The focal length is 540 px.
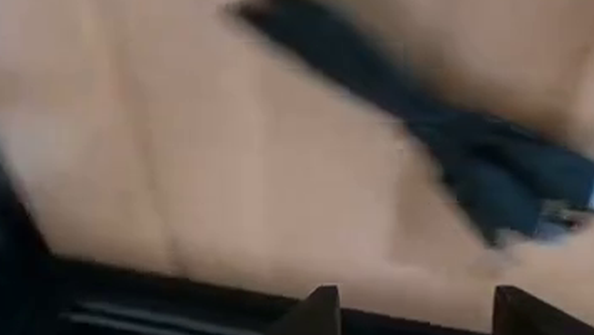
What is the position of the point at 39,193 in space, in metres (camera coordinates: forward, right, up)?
(0.244, -0.106, -0.012)

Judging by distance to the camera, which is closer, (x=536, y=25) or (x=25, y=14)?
(x=536, y=25)

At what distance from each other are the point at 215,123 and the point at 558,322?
0.445 ft

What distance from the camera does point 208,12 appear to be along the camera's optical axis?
16.2cm

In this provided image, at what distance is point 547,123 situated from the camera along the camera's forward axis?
0.15m

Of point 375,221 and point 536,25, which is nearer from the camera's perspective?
point 536,25

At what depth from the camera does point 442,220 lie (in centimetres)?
19.4

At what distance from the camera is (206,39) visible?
0.17 metres

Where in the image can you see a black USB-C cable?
[410, 116]

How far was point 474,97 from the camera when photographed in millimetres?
157

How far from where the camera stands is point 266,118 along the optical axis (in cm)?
18.3

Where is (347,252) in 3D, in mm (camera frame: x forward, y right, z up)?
(221, 21, -35)

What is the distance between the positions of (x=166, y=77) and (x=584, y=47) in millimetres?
125

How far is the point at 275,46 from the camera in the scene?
149 millimetres

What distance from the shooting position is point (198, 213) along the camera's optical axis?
0.23m

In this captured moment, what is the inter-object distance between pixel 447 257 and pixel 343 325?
66 mm

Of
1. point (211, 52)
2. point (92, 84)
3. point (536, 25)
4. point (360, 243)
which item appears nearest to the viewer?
point (536, 25)

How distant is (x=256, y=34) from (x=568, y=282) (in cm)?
15.0
